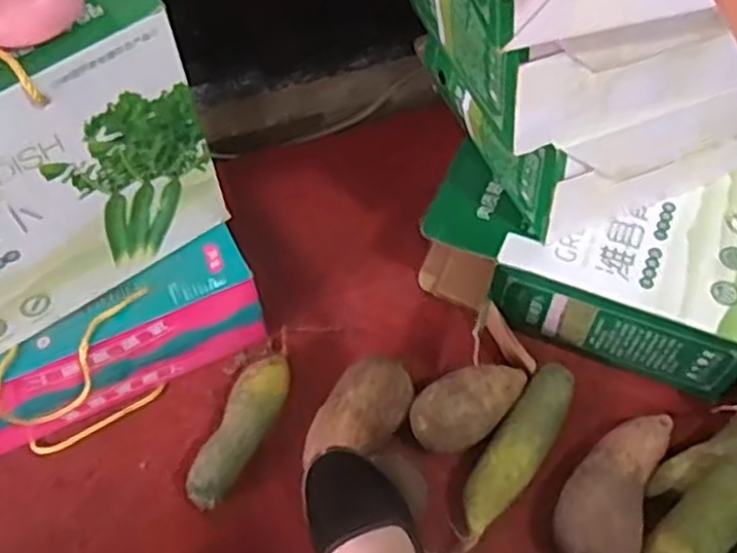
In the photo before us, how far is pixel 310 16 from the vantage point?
1028 millimetres

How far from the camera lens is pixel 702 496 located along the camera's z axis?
0.713 meters

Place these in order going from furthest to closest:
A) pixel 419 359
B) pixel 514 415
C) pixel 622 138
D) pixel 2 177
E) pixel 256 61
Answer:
pixel 256 61 → pixel 419 359 → pixel 514 415 → pixel 622 138 → pixel 2 177

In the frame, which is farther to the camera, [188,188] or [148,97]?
[188,188]

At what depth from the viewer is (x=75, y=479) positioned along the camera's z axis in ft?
2.602

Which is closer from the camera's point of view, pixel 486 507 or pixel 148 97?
pixel 148 97

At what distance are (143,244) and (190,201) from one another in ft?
0.203

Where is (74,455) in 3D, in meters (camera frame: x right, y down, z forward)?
(-0.319, 0.194, 0.807)

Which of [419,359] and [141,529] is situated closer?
[141,529]

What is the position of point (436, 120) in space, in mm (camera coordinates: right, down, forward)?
(96, -221, 1058)

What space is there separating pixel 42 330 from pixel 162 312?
114mm

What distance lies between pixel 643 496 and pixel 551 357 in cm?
20.2

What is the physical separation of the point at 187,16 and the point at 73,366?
1.450 feet

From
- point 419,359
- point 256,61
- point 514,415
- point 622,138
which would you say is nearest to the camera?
point 622,138

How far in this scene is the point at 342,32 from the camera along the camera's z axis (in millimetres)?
1045

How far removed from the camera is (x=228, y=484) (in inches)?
29.36

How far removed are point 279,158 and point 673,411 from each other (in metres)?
0.589

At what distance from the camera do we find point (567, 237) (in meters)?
0.808

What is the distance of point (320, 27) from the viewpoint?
103.8 centimetres

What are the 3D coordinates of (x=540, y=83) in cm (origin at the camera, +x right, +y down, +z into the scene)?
(14.2, -15.9, 61.5)

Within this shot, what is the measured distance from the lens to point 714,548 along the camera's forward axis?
0.690 metres

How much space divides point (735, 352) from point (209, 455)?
537 millimetres

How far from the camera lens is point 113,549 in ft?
2.483
